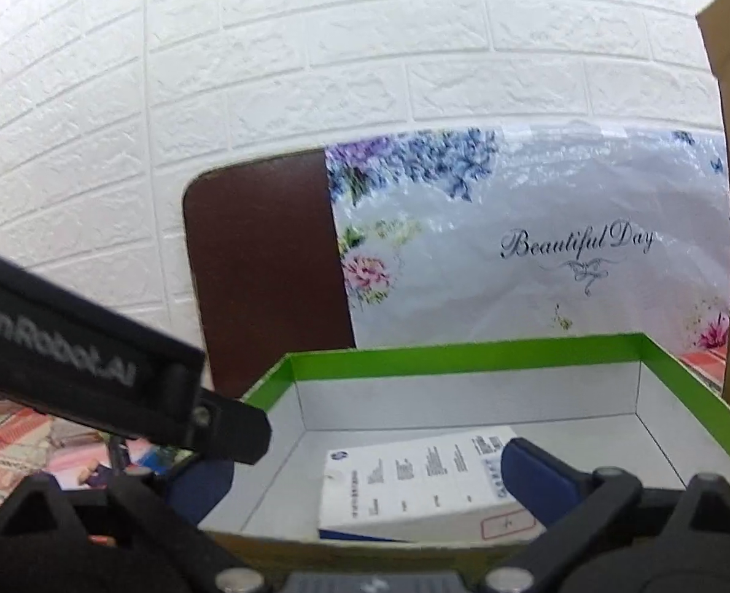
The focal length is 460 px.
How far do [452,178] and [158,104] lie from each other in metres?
0.344

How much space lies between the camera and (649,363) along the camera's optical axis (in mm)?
282

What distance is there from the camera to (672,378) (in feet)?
0.799

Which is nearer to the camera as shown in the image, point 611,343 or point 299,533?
point 299,533

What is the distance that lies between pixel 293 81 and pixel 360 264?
212 mm

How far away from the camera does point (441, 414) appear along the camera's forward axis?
338mm

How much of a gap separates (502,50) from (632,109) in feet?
0.511

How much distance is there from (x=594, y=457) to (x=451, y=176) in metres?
0.280

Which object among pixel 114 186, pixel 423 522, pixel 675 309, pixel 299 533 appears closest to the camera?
pixel 423 522

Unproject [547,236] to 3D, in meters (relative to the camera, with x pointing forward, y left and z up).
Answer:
(0.419, -0.177, 0.062)

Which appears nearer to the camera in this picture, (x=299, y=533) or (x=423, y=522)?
(x=423, y=522)

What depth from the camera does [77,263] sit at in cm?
50.3

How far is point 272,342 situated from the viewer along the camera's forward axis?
1.539 feet

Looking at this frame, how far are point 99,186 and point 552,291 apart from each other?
0.531m

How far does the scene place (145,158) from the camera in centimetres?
47.3

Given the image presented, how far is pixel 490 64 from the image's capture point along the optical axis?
0.422m

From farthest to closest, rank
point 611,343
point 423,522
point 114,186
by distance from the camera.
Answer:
point 114,186, point 611,343, point 423,522

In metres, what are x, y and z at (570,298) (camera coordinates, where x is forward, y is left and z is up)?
(0.426, -0.206, 0.002)

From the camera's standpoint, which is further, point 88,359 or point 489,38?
point 489,38

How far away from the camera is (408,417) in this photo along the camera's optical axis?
345 mm

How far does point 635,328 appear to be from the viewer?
421mm

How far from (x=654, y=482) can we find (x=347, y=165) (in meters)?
0.373

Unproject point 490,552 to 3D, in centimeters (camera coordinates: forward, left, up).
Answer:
(11.9, -3.8, -7.7)
